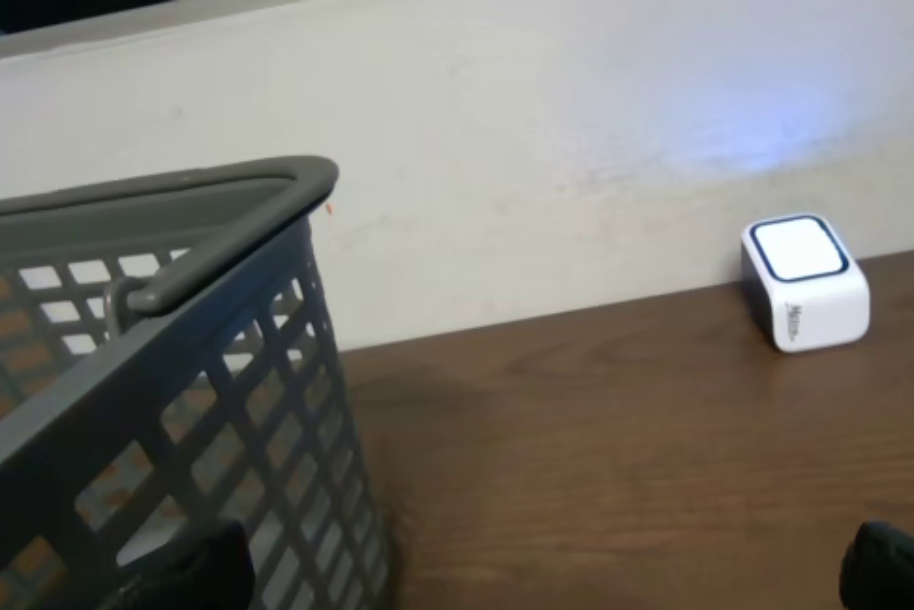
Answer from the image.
Measure how far the dark grey plastic basket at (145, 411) is from the gripper's fingertips.
Answer:
The gap between the jaw tips and the dark grey plastic basket is about 0.145 m.
